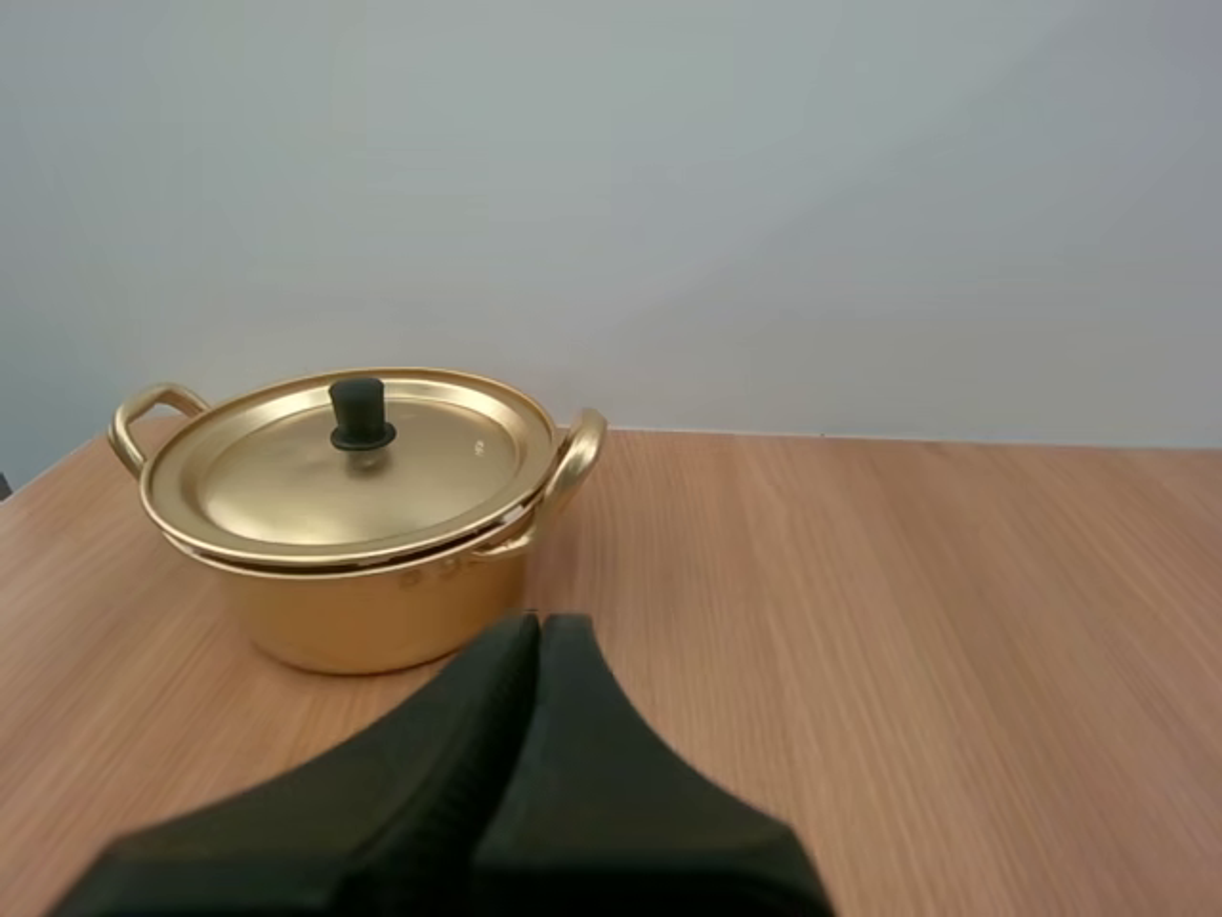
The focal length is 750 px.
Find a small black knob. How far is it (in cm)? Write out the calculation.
Position in the image: (358, 400)
Edge pixels: (361, 377), (364, 449)
Size in the image = √((364 − 361)² + (449 − 377)²) = 72 px
Physical size ≈ 3.0 cm
Depth = focal length × physical size ÷ size in the image = 750 × 3.0 ÷ 72 = 31.2 cm
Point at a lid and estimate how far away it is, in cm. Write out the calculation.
Position in the image: (358, 467)
Edge pixels: (141, 483), (554, 452)
Size in the image = √((554 − 141)² + (483 − 452)²) = 414 px
Physical size ≈ 16.1 cm
Depth = focal length × physical size ÷ size in the image = 750 × 16.1 ÷ 414 = 29.2 cm
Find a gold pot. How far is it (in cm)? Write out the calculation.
Position in the image: (367, 511)
Edge pixels: (165, 533), (561, 508)
Size in the image = √((561 − 165)² + (533 − 508)²) = 397 px
Physical size ≈ 14.2 cm
Depth = focal length × physical size ÷ size in the image = 750 × 14.2 ÷ 397 = 26.8 cm
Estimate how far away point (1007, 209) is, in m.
0.427
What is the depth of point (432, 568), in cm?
26.7
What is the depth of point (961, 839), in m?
0.249
